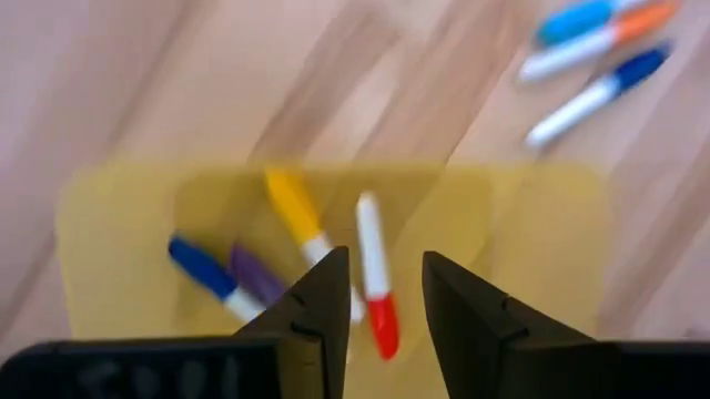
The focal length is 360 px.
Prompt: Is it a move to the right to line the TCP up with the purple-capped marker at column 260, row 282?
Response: No

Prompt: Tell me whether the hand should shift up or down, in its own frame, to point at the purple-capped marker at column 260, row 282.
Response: Down

